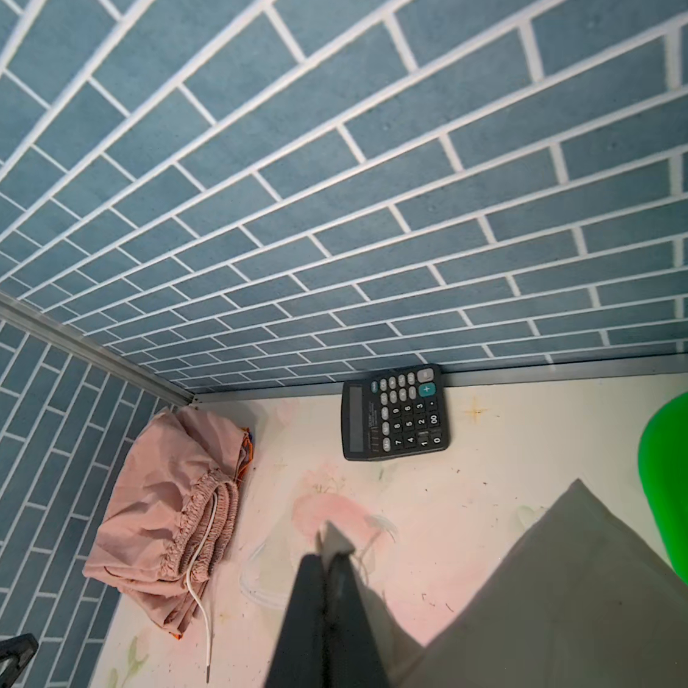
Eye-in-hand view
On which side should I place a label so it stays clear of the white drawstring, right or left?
Right
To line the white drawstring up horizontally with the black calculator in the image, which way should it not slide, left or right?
Left
